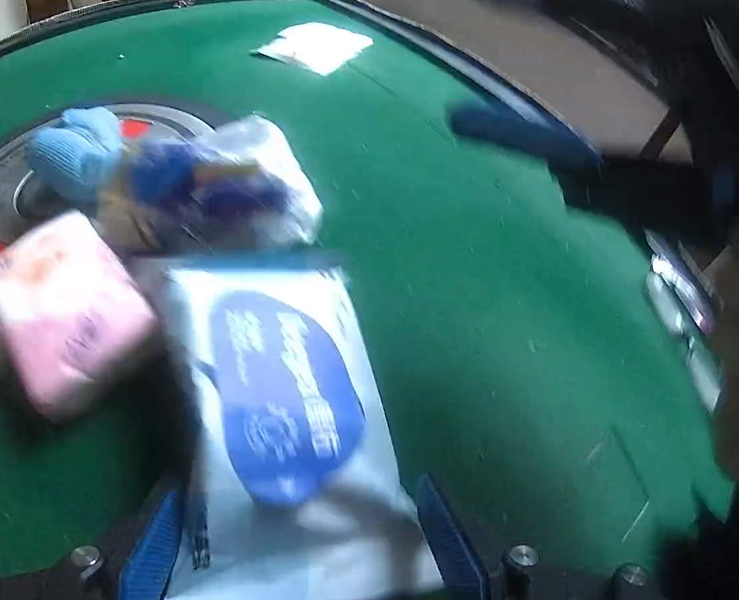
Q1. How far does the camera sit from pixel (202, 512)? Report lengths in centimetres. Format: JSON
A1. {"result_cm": 8.3}

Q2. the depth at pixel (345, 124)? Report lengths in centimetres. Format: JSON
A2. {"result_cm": 26.4}

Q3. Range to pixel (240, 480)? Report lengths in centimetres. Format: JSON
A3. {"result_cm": 8.8}

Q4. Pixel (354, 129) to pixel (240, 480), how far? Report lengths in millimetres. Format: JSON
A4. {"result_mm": 238}

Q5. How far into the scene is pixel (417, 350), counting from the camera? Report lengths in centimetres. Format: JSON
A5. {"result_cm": 16.9}

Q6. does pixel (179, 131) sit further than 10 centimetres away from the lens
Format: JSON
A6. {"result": true}

